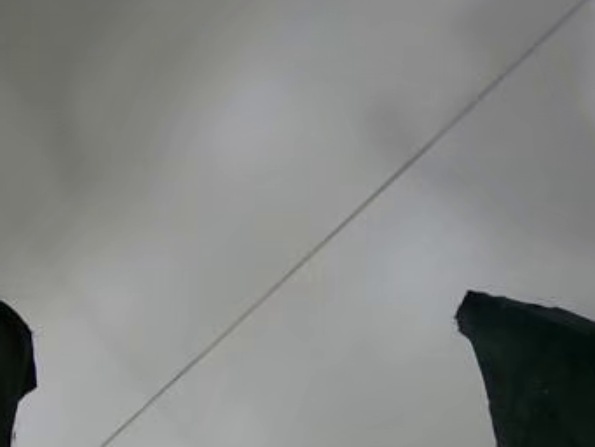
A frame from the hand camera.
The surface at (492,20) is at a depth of 19.4 inches.
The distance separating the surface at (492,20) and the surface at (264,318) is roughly 11.2 inches.
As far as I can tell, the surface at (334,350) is 22.7 inches from the camera.
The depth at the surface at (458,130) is 20.4 inches.
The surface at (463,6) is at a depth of 19.5 inches.
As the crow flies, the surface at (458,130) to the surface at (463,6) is 3.2 inches.
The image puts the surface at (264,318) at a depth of 23.7 inches.
